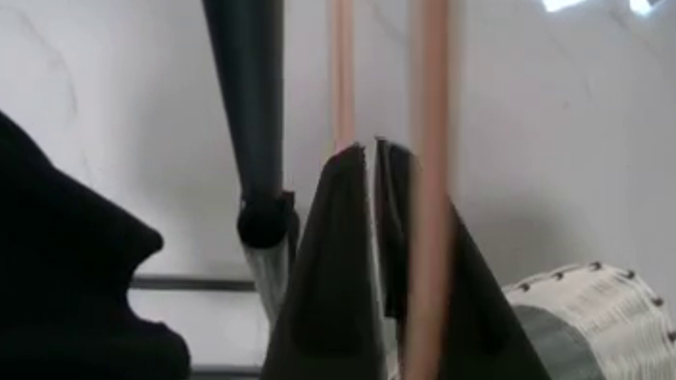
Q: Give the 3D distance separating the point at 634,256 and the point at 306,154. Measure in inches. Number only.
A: 24.0
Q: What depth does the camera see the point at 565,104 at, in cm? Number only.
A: 117.2
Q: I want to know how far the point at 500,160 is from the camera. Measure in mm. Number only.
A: 1131
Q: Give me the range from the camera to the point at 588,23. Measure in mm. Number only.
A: 1217
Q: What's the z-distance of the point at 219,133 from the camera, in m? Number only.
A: 1.112
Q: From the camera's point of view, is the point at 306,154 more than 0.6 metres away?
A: Yes
